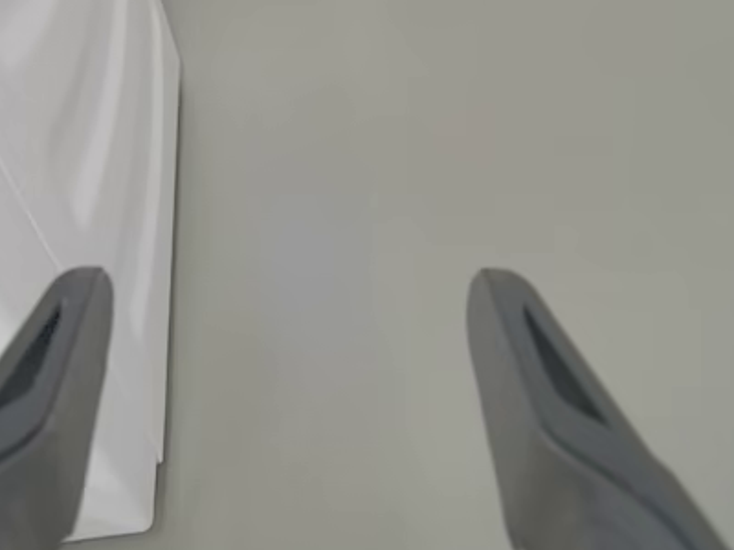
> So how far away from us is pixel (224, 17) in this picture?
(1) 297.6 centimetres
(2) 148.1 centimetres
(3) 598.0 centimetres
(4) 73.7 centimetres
(4) 73.7 centimetres
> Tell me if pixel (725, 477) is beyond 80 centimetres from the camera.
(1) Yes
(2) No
(2) No
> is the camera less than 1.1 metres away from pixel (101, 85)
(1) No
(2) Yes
(2) Yes
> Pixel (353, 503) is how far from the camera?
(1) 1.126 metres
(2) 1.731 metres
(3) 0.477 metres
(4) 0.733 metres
(3) 0.477 metres
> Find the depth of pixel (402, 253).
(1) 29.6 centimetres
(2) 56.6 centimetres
(2) 56.6 centimetres
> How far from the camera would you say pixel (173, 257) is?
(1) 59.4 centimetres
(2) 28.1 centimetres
(1) 59.4 centimetres
